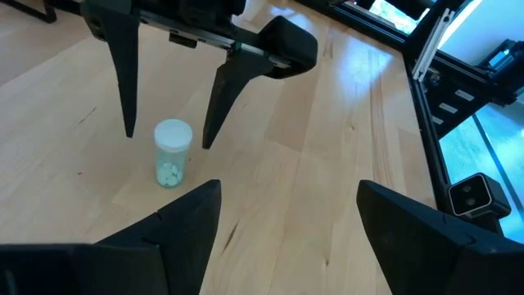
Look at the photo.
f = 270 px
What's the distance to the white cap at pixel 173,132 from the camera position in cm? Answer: Depth: 18.9 cm.
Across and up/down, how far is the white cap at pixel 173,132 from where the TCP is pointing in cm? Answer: The move is 7.5 cm left and 0.3 cm up.
